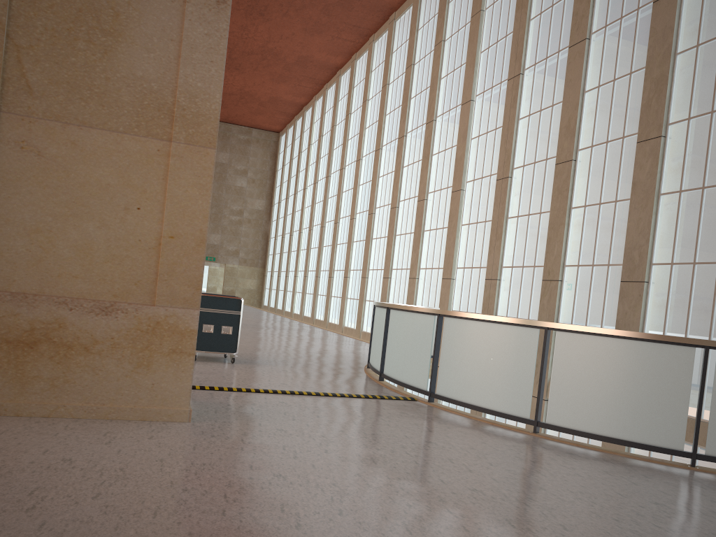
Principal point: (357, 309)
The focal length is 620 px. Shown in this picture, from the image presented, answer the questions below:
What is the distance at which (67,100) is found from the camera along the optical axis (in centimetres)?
736

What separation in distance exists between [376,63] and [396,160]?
841cm

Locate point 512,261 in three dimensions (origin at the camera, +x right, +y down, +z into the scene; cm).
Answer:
(513, -157, 2059)

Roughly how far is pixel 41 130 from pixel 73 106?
1.53 ft

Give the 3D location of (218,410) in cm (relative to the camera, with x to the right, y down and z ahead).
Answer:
(-201, 146, 893)

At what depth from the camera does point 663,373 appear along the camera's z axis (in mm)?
8658

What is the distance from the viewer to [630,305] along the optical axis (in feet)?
49.9

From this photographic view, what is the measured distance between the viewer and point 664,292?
1444 cm

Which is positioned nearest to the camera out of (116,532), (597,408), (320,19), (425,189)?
(116,532)

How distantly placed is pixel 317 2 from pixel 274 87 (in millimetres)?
15526

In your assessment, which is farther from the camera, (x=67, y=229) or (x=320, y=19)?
(x=320, y=19)

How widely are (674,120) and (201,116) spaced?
467 inches

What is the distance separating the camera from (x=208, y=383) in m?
11.1

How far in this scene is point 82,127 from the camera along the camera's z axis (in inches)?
292

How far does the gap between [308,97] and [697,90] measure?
39.3 m

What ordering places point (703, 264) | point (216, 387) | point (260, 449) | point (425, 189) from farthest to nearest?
point (425, 189), point (703, 264), point (216, 387), point (260, 449)

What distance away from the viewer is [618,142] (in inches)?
645

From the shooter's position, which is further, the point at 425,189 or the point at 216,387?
the point at 425,189

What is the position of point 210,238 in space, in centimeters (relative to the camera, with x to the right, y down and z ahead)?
(-1444, -693, 6041)

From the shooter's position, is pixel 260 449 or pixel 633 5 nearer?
pixel 260 449

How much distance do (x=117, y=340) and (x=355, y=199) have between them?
98.2 feet

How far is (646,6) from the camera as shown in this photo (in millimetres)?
15874

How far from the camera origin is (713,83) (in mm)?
13719
